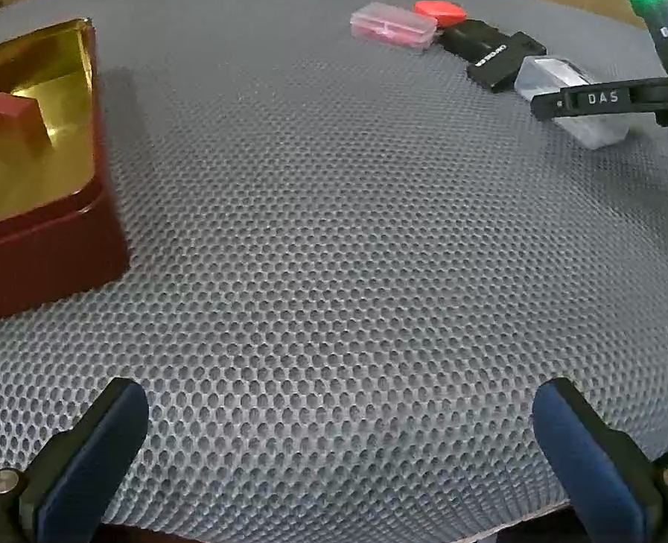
Q: Are the camera and the surface at (313, 358) separated by more than 20 inches? Return JSON.
A: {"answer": false}
Q: What is the distance between the camera and the surface at (345, 351) in inches? Return JSON.
A: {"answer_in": 7.2}
Q: From where this photo was taken, how far away is the surface at (97, 368) in inches? Return JSON.
A: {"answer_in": 6.5}
